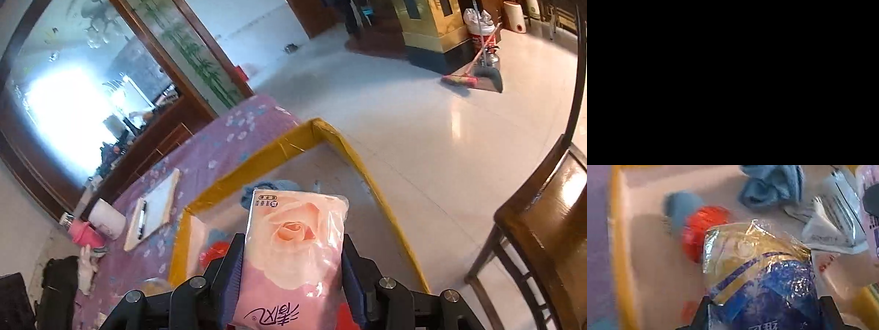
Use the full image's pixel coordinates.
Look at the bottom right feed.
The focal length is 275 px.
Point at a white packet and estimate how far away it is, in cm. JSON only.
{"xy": [831, 216], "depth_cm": 22.7}
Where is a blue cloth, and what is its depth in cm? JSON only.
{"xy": [773, 185], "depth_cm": 23.1}
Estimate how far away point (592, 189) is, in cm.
24.4
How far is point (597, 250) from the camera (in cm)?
20.2
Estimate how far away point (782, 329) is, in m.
0.096
